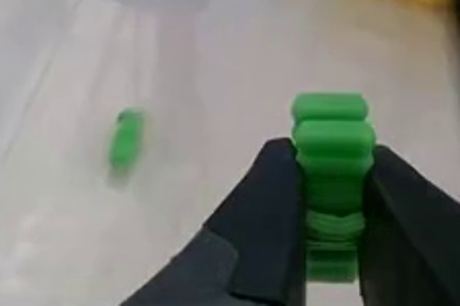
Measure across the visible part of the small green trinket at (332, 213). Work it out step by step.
Actual size ≈ 3.0 cm
Edge pixels: (332, 93), (332, 282)
Apparent size = 282 - 93 = 189 px
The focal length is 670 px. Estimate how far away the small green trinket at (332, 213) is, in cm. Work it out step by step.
Distance from the camera = focal length · actual size / apparent size = 670 · 3.0 / 189 = 10.6 cm
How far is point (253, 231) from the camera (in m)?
0.076
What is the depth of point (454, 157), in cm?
40.3
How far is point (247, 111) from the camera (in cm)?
39.1
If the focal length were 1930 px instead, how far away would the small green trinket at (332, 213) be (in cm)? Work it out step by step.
Distance from the camera = focal length · actual size / apparent size = 1930 · 3.0 / 189 = 30.6 cm
